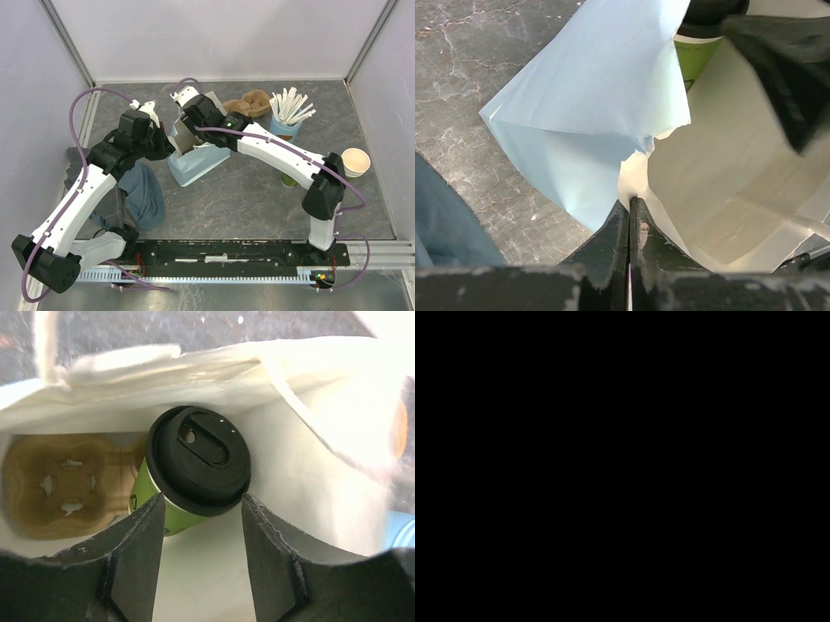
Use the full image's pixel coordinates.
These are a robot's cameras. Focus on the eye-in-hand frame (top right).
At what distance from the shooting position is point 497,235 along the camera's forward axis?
33.7 cm

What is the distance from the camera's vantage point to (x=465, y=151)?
32.3cm

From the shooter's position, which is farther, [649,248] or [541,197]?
[541,197]

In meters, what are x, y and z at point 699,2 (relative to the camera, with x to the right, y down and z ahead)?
(0.050, -0.099, 0.218)

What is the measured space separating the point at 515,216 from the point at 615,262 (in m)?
0.28

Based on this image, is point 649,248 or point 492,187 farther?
point 492,187

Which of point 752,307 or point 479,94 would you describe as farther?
point 479,94

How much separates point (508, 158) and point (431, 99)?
85 mm

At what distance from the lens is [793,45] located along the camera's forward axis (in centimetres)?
12.2

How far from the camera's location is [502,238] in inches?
13.36

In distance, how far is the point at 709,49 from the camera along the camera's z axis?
26.3 centimetres

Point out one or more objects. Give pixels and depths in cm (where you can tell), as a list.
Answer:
- bag (587, 109)
- cup (696, 54): 26.1 cm

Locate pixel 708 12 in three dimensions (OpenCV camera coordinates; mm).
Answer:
(58, -95, 224)

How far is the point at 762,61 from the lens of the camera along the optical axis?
157 mm

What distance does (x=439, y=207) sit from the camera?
30.0 centimetres

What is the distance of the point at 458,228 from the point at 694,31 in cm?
26.5

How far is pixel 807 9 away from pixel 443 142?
0.31 metres

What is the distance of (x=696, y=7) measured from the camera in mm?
219
